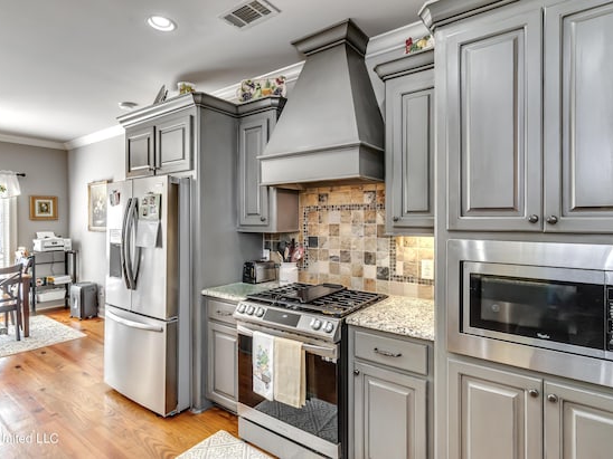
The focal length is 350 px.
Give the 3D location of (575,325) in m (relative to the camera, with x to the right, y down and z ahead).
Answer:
(1.03, 0.37, 1.30)

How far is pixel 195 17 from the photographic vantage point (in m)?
2.20

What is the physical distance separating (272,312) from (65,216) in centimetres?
547

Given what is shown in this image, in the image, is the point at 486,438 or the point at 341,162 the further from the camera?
the point at 341,162

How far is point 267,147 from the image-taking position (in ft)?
8.16

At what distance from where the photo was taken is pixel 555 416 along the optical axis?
133 cm

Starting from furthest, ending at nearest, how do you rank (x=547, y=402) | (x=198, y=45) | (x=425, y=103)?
1. (x=198, y=45)
2. (x=425, y=103)
3. (x=547, y=402)

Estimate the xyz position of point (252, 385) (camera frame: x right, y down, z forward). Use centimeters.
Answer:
(-34, 100, 228)

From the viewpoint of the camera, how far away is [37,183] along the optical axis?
5752 mm

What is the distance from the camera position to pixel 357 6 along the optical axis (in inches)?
81.3

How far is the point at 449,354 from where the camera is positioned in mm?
1590

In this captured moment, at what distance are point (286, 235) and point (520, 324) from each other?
2035 millimetres

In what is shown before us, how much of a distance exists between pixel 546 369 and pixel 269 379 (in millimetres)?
1470

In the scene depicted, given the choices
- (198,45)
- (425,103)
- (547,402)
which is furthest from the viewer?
(198,45)

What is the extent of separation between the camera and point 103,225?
527 cm

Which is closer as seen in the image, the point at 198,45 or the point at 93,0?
the point at 93,0

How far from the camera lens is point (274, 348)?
2.13 metres

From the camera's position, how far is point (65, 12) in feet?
7.24

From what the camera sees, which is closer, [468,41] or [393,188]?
[468,41]

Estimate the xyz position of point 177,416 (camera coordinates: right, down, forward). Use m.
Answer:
(-0.96, 1.39, 2.68)

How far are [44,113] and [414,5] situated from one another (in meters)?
4.39

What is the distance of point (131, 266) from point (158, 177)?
2.43 feet

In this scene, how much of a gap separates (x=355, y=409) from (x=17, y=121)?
5.36 m
